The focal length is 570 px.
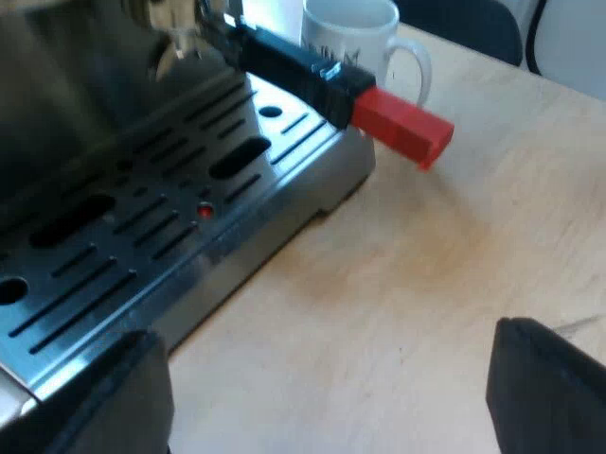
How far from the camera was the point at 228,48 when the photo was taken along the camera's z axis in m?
0.305

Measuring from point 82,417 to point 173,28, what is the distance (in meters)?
0.265

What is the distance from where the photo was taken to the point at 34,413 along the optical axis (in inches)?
3.39

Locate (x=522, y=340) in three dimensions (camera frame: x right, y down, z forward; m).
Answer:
(0.038, 0.018, 0.103)

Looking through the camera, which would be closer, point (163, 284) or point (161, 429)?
point (161, 429)

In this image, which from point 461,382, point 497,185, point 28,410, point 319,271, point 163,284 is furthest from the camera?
point 497,185

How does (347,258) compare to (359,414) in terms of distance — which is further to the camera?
(347,258)

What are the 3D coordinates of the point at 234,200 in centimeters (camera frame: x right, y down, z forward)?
(-4.9, -2.7, 36.6)

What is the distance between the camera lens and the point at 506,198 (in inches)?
18.85

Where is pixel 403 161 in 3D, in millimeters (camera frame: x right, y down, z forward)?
(81, -70, 502)

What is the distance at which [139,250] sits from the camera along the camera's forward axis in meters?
0.330

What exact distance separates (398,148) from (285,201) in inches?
4.85

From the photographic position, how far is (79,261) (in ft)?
1.050

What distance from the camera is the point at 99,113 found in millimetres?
373

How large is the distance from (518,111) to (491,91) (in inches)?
1.53

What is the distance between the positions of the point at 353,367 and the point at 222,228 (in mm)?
117

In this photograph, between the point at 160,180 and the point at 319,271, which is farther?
the point at 319,271

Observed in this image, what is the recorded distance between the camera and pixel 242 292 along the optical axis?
38.7 centimetres

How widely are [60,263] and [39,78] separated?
0.343ft

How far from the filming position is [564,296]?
1.344 feet

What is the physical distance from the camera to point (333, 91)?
0.275 metres

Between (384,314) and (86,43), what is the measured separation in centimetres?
24.9

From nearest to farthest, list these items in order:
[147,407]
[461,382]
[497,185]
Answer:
[147,407]
[461,382]
[497,185]
